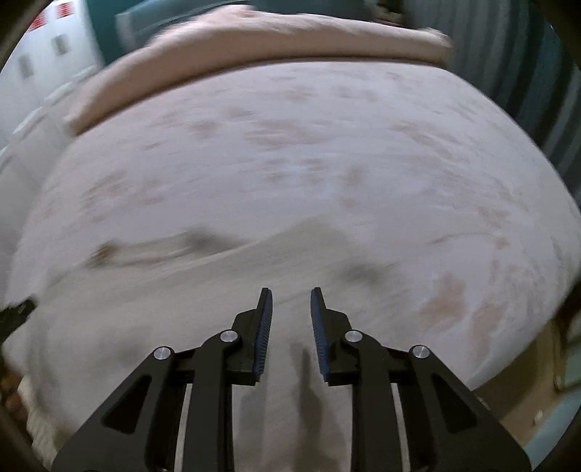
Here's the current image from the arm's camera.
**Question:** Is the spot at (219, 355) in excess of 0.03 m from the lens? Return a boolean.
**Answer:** True

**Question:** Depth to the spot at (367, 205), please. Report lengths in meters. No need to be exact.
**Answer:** About 0.23 m

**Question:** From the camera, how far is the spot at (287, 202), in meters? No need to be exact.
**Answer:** About 0.24 m

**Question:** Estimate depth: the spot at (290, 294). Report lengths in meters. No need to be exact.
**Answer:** About 0.13 m

